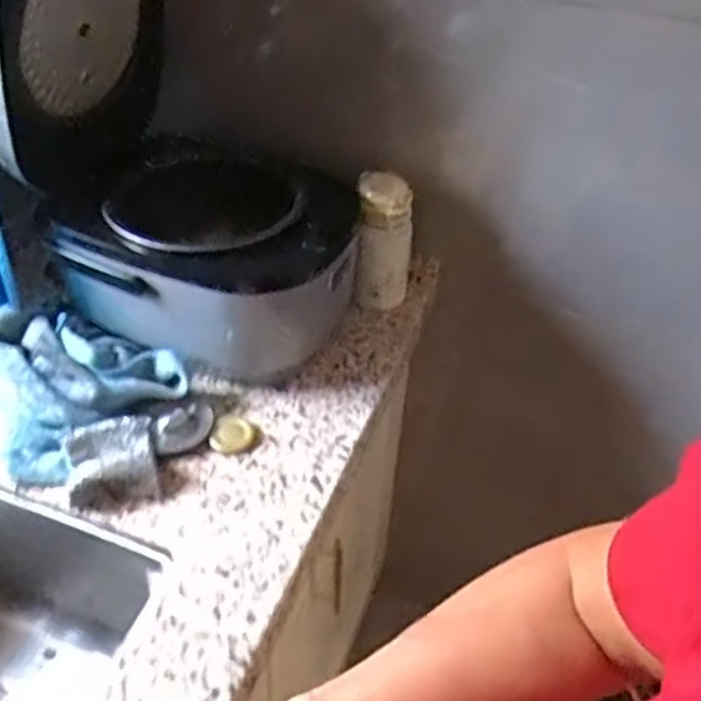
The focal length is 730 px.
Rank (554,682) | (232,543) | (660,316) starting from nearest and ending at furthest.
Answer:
(554,682)
(232,543)
(660,316)

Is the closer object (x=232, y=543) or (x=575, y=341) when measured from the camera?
(x=232, y=543)

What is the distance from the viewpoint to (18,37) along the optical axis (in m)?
0.73

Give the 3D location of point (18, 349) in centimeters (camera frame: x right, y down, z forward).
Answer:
(-36.2, -0.3, 79.7)

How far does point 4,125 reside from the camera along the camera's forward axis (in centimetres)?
74.8

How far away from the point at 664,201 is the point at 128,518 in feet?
2.68

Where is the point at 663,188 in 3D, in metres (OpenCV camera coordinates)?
(0.440, -0.229, 1.010)

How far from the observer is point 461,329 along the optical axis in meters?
1.18

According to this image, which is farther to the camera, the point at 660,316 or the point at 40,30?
the point at 660,316

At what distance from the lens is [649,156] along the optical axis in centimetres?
98.9

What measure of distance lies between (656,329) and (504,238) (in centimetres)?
27.9

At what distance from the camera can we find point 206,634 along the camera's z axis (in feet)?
2.10

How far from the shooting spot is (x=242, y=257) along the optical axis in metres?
0.77

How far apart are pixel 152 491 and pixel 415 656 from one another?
417 millimetres

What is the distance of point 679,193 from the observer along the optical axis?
3.292 ft

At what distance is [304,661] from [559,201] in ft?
2.36

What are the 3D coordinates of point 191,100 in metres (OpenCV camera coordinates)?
(-0.212, -0.333, 0.946)

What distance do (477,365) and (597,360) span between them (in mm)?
191

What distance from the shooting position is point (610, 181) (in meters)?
1.04

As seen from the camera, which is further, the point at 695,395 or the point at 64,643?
the point at 695,395

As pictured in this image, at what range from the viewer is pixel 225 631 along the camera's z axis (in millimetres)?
641

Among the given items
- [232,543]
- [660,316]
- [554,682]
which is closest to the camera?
[554,682]

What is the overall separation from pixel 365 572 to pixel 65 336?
51.9 centimetres
